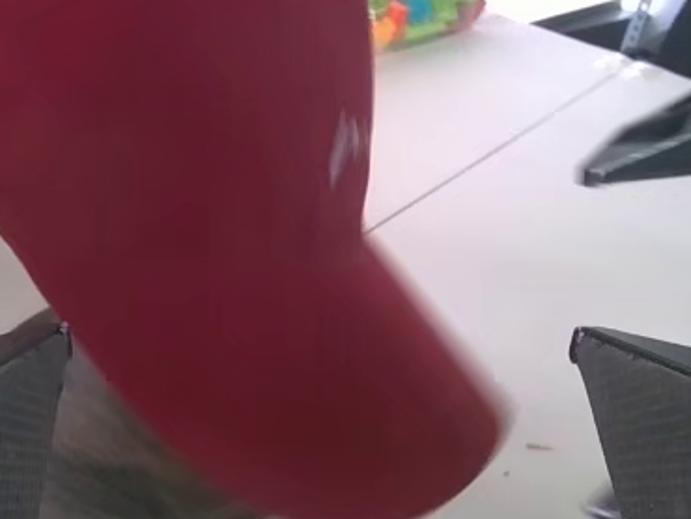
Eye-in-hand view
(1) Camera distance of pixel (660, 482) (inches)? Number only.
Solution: 3.3
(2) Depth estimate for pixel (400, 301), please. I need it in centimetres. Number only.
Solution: 17.2
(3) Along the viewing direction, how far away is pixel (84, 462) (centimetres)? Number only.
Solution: 27.2
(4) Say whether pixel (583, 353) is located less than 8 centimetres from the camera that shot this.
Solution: no
